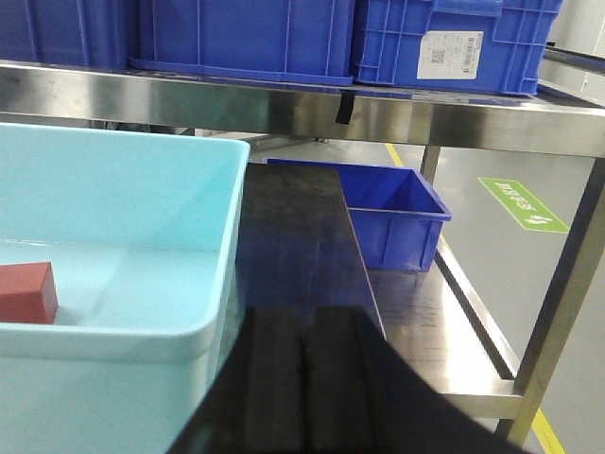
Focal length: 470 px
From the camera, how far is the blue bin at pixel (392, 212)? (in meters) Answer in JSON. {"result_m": 1.13}
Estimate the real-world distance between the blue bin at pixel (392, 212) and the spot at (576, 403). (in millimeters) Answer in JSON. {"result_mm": 851}
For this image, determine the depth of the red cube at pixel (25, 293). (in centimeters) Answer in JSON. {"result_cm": 28}
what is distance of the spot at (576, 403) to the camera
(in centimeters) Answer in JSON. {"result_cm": 138}
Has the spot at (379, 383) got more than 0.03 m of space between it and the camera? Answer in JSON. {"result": true}
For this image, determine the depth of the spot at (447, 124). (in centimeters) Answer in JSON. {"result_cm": 60}
